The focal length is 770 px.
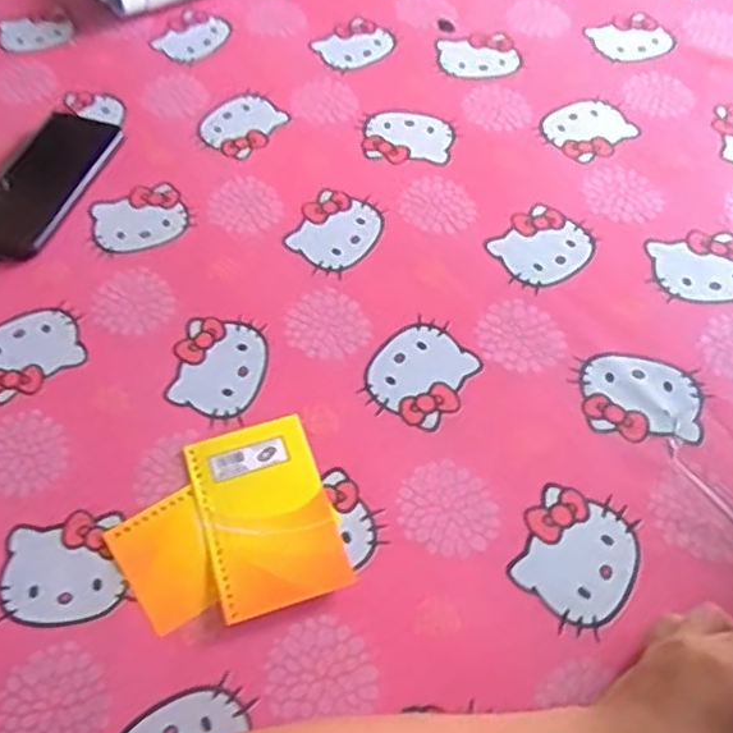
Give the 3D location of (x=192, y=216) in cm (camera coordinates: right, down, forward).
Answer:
(-14.7, -12.5, 65.3)

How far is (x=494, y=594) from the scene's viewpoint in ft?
1.523

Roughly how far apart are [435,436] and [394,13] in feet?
1.686

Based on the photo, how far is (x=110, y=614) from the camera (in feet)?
1.498

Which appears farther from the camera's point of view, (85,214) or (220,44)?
(220,44)

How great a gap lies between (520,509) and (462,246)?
9.14 inches

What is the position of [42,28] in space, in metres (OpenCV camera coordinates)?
(-0.336, -0.350, 0.809)

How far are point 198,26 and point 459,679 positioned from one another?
2.240 feet

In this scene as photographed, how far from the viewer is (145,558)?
0.478m

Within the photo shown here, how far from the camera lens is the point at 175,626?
450 mm

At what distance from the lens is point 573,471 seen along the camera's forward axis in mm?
511

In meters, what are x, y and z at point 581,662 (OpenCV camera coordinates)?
(0.123, 0.170, 0.440)

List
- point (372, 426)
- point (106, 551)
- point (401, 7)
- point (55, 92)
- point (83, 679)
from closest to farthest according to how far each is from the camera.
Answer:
point (83, 679)
point (106, 551)
point (372, 426)
point (55, 92)
point (401, 7)

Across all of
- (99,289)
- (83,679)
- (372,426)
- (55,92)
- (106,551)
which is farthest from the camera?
(55,92)

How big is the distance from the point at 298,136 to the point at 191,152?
98 millimetres

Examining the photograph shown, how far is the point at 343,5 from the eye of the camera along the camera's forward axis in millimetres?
834

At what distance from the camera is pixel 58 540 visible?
0.485 m

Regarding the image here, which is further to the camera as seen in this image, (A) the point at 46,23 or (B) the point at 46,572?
(A) the point at 46,23

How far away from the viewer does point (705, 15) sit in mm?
817

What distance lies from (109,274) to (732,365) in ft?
1.556

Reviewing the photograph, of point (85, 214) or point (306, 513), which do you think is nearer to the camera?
point (306, 513)

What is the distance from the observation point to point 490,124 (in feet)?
2.356

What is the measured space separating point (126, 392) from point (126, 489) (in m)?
0.079
